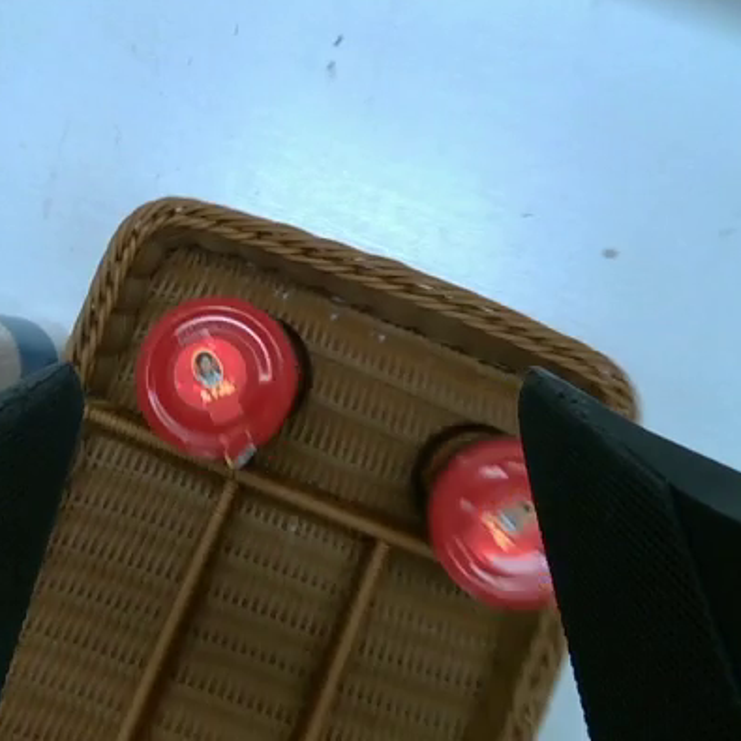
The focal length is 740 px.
The straight-line distance between the gripper tips and the tray at column 272, row 599 is 0.31 m.
